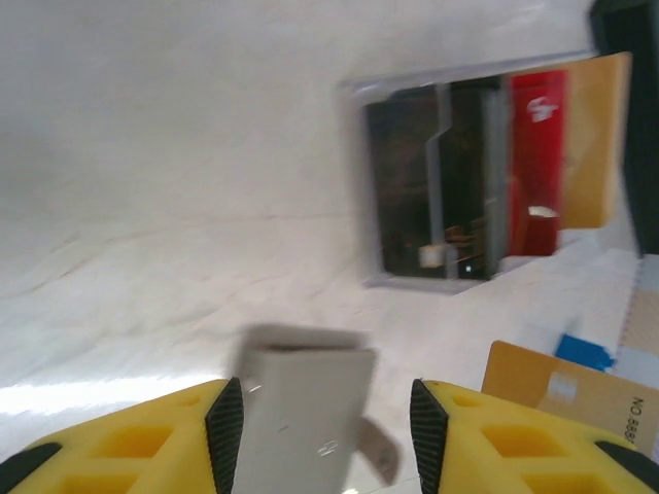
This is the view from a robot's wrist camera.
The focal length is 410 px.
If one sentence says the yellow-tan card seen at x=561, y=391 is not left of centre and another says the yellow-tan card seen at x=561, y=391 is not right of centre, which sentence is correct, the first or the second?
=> the first
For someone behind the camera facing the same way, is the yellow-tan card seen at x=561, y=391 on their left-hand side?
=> no
